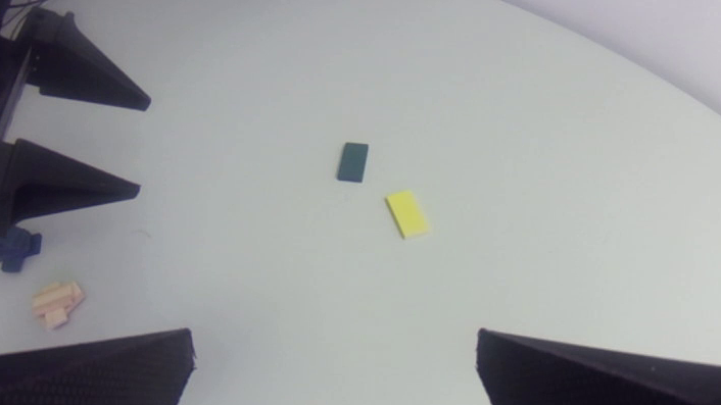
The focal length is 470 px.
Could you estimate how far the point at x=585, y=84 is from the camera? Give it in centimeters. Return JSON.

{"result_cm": 48.6}

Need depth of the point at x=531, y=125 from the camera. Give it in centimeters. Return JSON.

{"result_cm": 44.2}

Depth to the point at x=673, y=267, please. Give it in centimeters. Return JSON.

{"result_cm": 33.8}

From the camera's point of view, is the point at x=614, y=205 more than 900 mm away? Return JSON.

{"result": false}

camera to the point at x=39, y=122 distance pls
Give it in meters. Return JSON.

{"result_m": 0.475}

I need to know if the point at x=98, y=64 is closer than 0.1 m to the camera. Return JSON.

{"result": false}

